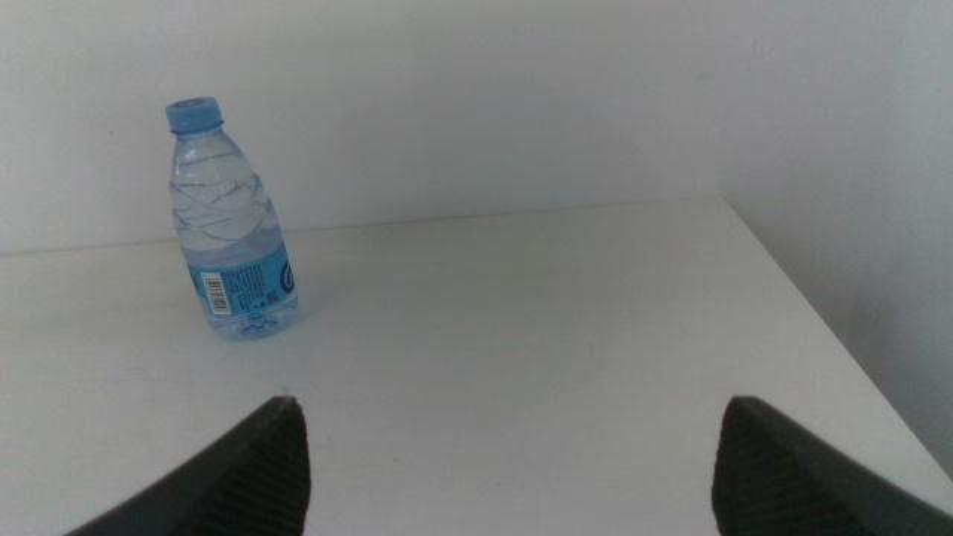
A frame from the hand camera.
Along the gripper's pointing direction, the bottle seen at 224,210 lies ahead of the fingertips by 32.3 cm.
The side-to-side move that centers the gripper on the bottle seen at 224,210 is 17.1 cm left.
